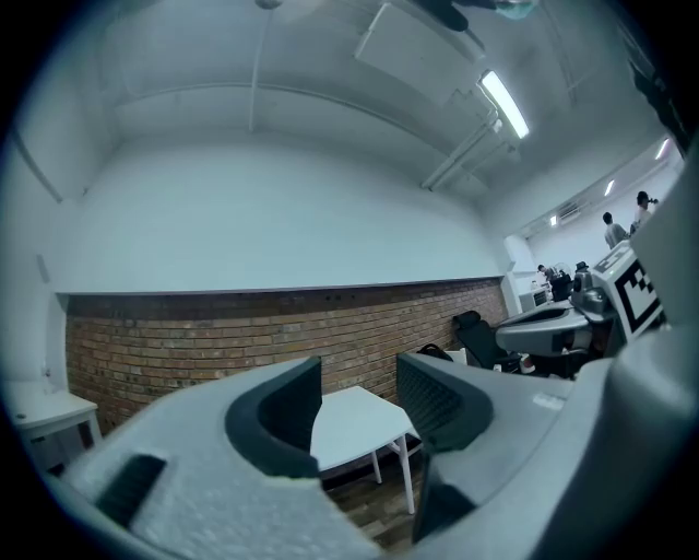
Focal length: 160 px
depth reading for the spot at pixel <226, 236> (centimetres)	85
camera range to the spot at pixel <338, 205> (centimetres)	127
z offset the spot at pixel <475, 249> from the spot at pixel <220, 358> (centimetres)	137
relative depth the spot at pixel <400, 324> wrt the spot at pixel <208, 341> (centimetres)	57
